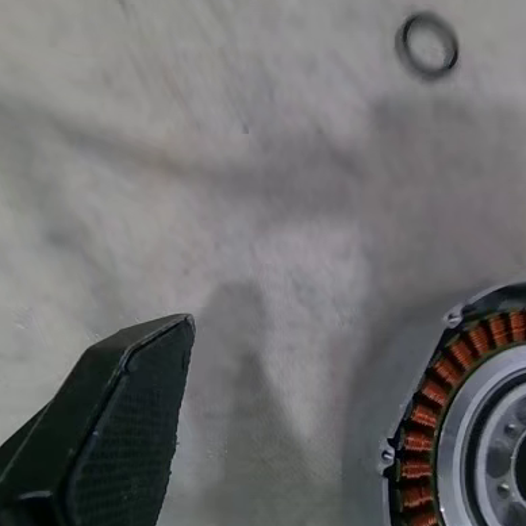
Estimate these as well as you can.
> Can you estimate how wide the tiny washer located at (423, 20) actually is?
around 21 millimeters
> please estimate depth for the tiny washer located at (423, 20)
around 166 millimeters
